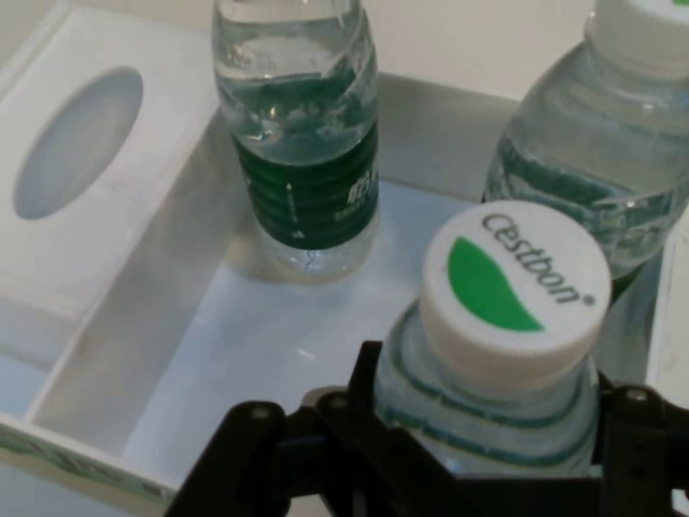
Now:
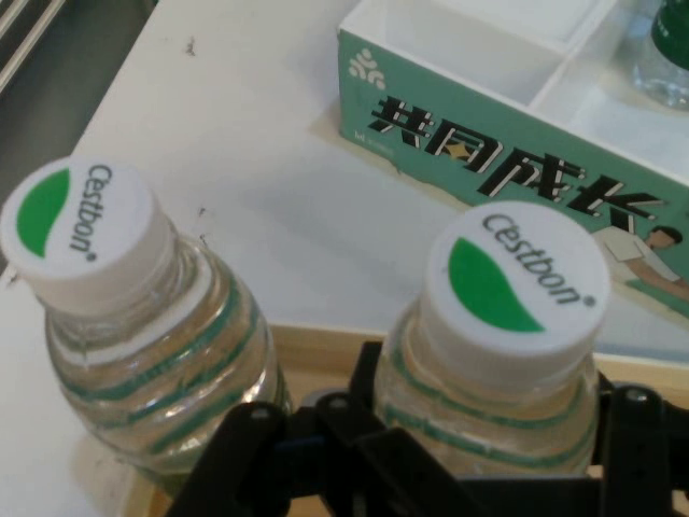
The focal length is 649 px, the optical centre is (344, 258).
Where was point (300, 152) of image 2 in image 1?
out of view
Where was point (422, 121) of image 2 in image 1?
out of view
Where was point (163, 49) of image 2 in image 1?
out of view
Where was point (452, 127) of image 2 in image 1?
out of view
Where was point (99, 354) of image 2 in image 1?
out of view
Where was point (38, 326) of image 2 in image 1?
out of view
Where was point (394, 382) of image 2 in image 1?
moved
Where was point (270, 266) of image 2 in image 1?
out of view
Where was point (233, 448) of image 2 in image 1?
on the gripper
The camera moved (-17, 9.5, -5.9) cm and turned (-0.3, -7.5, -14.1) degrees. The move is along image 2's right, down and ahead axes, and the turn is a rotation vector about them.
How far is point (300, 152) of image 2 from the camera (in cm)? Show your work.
In image 1: out of view, so can't triangulate
Depth: about 38.8 cm
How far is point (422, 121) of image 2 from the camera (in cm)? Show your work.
In image 1: out of view, so can't triangulate
Depth: about 33.7 cm
